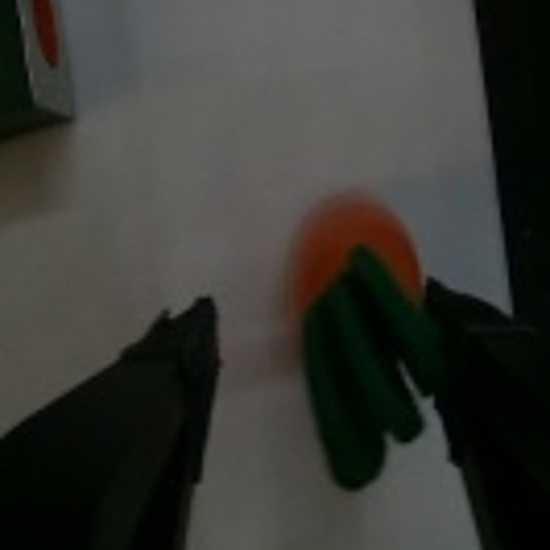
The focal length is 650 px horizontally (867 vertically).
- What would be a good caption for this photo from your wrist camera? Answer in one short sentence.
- A robot's dark gripper reaches toward a rounded orange object and some long green pieces on a pale surface.
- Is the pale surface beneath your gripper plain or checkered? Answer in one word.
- Plain
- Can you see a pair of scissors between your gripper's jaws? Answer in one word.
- No
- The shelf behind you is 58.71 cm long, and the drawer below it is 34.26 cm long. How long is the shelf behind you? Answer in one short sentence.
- The shelf behind me is 58.71 cm long.
- From the camera's point of view, which is nearer: the point at (39, 10) or the point at (266, 308)?
- the point at (39, 10)
